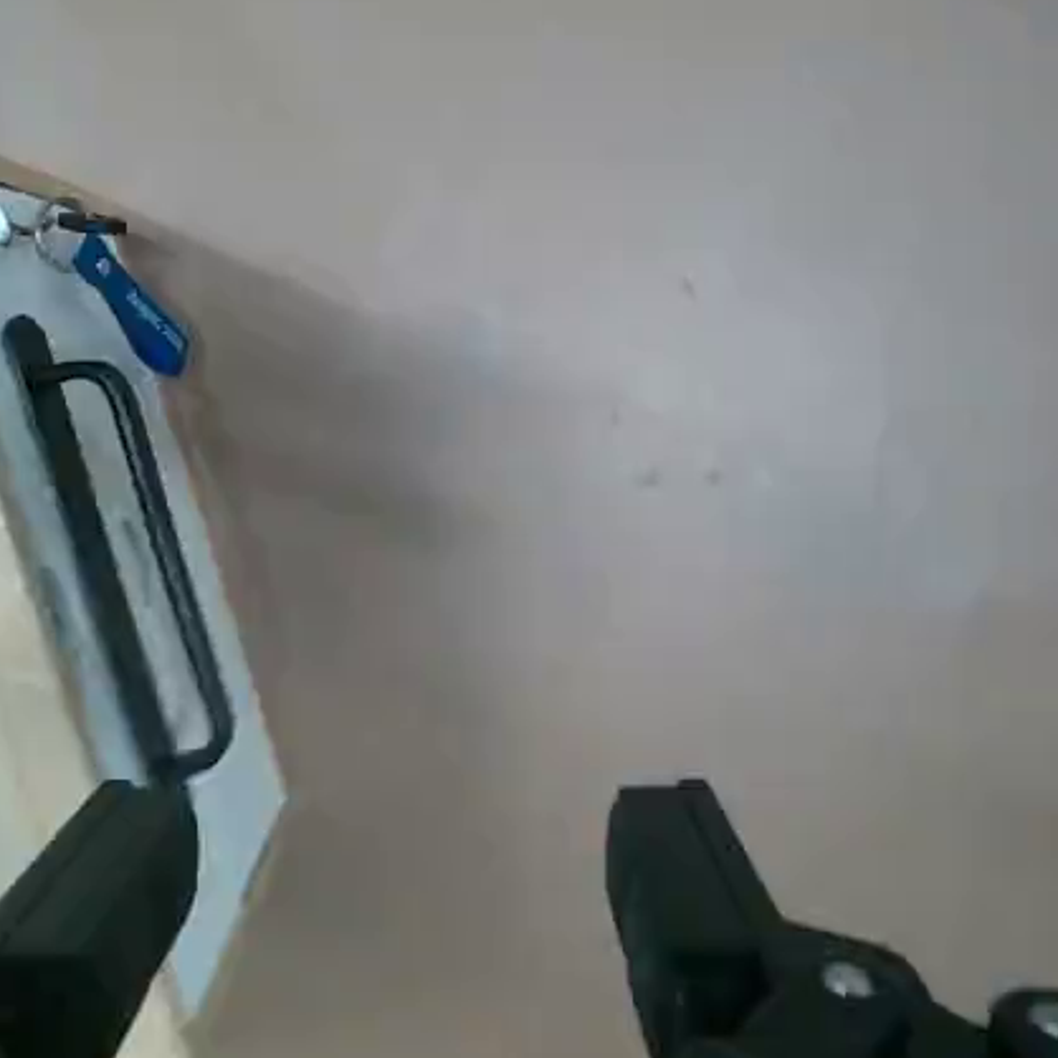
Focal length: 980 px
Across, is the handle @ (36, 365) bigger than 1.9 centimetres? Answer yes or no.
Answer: Yes.
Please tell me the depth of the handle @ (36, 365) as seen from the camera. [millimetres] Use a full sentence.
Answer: The estimated depth of the handle @ (36, 365) from the camera is 362 millimetres.
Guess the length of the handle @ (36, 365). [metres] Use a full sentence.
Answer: The overall length of the handle @ (36, 365) works out to 0.167 metres.
